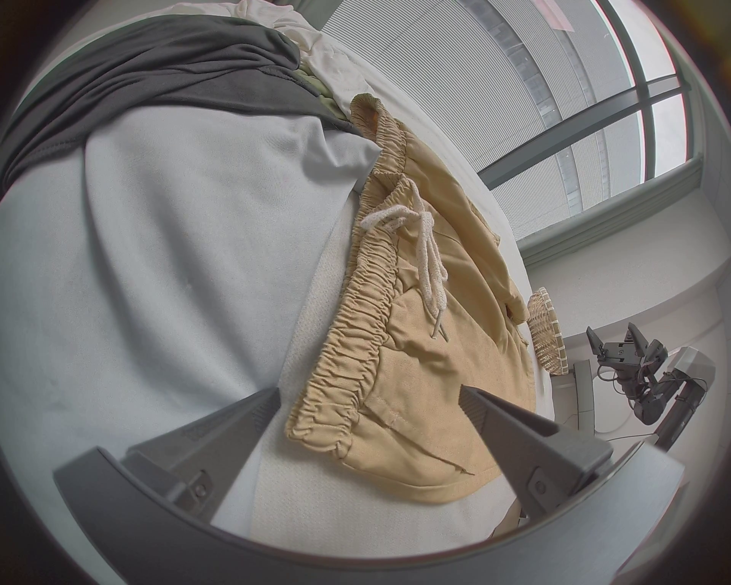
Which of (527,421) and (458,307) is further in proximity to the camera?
(458,307)

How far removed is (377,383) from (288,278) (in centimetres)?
6.5

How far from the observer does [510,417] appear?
0.176 feet

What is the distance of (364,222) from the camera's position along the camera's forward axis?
123 millimetres

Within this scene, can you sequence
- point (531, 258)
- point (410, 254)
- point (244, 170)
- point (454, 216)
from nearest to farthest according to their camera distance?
point (244, 170), point (410, 254), point (454, 216), point (531, 258)

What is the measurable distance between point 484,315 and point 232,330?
240 mm

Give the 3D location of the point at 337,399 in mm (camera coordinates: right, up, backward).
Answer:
(-12, -46, -78)

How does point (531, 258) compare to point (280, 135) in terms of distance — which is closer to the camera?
point (280, 135)

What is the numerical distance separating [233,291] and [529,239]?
6.696ft

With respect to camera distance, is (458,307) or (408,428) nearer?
(408,428)

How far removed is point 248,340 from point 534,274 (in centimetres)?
232.1

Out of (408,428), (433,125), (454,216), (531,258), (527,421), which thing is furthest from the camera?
(531,258)

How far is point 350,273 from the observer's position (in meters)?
0.12

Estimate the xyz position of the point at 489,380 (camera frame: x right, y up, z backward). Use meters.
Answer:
(0.155, -0.109, -0.206)

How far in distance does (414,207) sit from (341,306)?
93mm

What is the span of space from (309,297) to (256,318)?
3.3 cm

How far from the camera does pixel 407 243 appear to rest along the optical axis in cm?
15.5

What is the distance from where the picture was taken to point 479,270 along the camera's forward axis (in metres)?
0.20

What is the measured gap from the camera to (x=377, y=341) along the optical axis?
0.336 ft

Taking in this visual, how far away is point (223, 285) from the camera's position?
6.2 cm

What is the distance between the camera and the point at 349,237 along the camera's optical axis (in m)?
0.13

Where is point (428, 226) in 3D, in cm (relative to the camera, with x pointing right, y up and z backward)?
(4.4, 4.5, -12.7)

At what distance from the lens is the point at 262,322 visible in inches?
2.83
